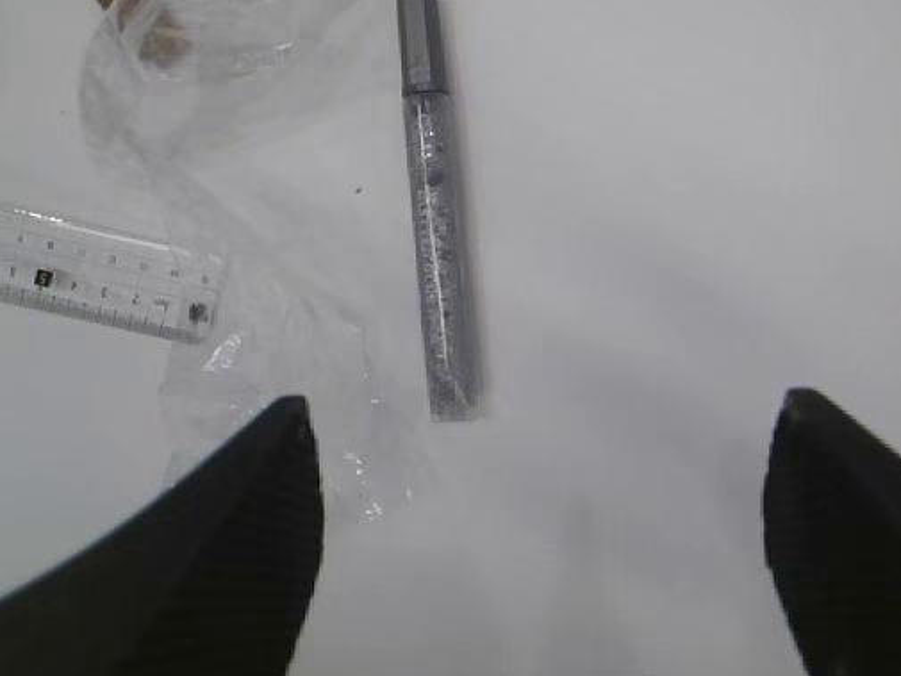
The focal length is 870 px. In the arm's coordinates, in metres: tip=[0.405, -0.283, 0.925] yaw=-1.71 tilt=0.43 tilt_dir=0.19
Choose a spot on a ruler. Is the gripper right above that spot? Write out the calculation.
Ruler: at (36, 259)
Spot straight below the gripper: (598, 310)
Offset right in the image ~ -0.177 m
Offset up in the image ~ 0.016 m
Image right, in the arm's axes = (cos(yaw), sin(yaw)) = (cos(-1.71), sin(-1.71)) = (-0.139, -0.990)
Image up, in the arm's axes = (-sin(yaw), cos(yaw)) = (0.990, -0.139)
Move = offset right * image right + offset up * image up = -0.177 * (-0.139, -0.990) + 0.016 * (0.990, -0.139) = (0.040, 0.173) m
New position = tip + move = (0.405, -0.283) + (0.040, 0.173) = (0.445, -0.110) m
Length of the move = sqrt(0.040**2 + 0.173**2) = 0.178 m
Lined up (within 0.02 m)? 0.178 >= 0.02, so no
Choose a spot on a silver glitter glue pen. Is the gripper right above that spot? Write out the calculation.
Silver glitter glue pen: at (429, 111)
Spot straight below the gripper: (598, 310)
Offset right in the image ~ -0.050 m
Offset up in the image ~ 0.060 m
Image right, in the arm's axes = (cos(yaw), sin(yaw)) = (cos(-1.71), sin(-1.71)) = (-0.139, -0.990)
Image up, in the arm's axes = (-sin(yaw), cos(yaw)) = (0.990, -0.139)
Move = offset right * image right + offset up * image up = -0.050 * (-0.139, -0.990) + 0.060 * (0.990, -0.139) = (0.066, 0.041) m
New position = tip + move = (0.405, -0.283) + (0.066, 0.041) = (0.471, -0.242) m
Length of the move = sqrt(0.066**2 + 0.041**2) = 0.078 m
Lined up (within 0.02 m)? 0.078 >= 0.02, so no
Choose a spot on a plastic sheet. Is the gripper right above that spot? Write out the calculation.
Plastic sheet: at (223, 97)
Spot straight below the gripper: (598, 310)
Offset right in the image ~ -0.119 m
Offset up in the image ~ 0.066 m
Image right, in the arm's axes = (cos(yaw), sin(yaw)) = (cos(-1.71), sin(-1.71)) = (-0.139, -0.990)
Image up, in the arm's axes = (-sin(yaw), cos(yaw)) = (0.990, -0.139)
Move = offset right * image right + offset up * image up = -0.119 * (-0.139, -0.990) + 0.066 * (0.990, -0.139) = (0.082, 0.109) m
New position = tip + move = (0.405, -0.283) + (0.082, 0.109) = (0.487, -0.174) m
Length of the move = sqrt(0.082**2 + 0.109**2) = 0.136 m
Lined up (within 0.02 m)? 0.136 >= 0.02, so no
